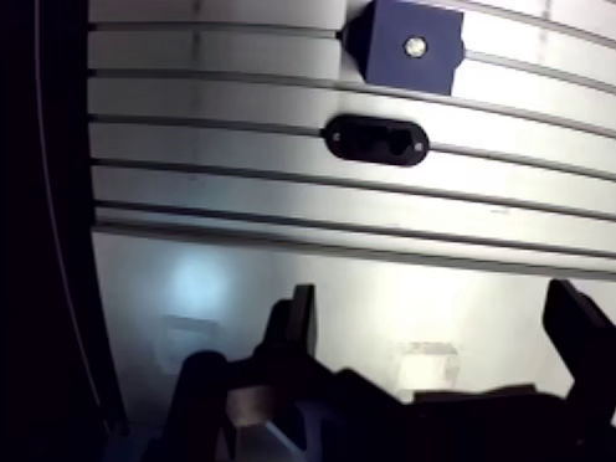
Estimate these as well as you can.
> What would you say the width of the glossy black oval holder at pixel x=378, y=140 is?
4.6 centimetres
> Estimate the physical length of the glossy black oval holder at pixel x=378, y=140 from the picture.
11.0 centimetres
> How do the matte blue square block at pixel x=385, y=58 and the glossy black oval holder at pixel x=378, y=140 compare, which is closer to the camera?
the matte blue square block
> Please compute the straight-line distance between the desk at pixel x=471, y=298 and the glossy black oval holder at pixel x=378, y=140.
22.3 centimetres
